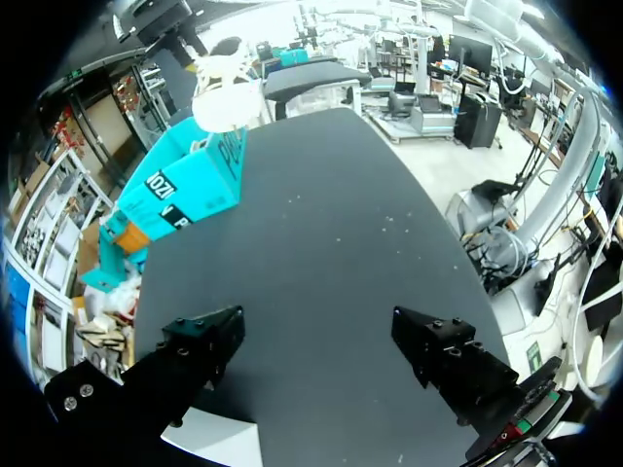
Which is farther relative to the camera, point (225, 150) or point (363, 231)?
point (225, 150)

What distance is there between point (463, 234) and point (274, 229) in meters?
0.994

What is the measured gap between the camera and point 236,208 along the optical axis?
42.2 cm

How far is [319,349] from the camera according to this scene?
24.6 cm

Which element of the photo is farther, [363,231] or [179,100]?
[179,100]

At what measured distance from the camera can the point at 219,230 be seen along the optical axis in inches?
15.61

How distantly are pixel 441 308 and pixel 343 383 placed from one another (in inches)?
6.68

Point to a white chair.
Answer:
(227, 92)

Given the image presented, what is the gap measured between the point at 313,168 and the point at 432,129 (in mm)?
1823

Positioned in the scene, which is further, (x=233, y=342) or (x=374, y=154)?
(x=374, y=154)

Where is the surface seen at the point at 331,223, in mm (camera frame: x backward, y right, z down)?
(-357, 24, -28)

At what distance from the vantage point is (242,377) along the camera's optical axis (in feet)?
0.768

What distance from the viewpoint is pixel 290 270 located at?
31.9 cm

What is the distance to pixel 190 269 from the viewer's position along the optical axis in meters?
0.354

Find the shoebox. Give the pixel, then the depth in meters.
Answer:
(185, 179), 0.332 meters

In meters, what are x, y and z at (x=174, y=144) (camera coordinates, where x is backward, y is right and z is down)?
(-0.565, -0.527, -0.350)

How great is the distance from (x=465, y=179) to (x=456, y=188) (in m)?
0.199

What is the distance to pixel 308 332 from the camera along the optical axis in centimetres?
26.2

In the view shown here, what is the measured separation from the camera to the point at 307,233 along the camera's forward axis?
354 millimetres
